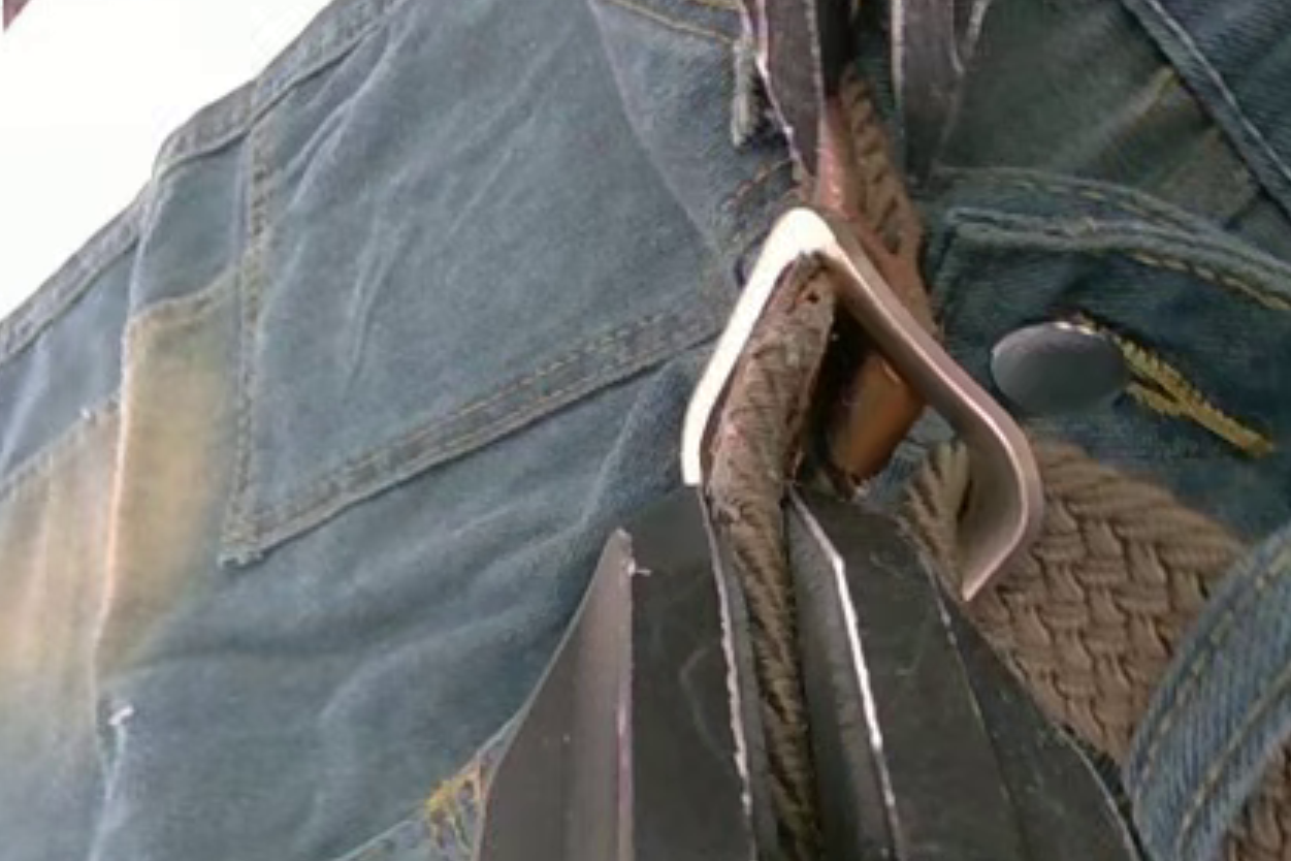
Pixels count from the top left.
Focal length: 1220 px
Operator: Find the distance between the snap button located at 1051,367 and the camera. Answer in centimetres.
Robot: Around 16.0 centimetres.
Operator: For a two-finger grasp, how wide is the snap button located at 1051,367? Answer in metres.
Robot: Around 0.012 metres.
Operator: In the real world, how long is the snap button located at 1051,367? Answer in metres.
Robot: Around 0.017 metres.
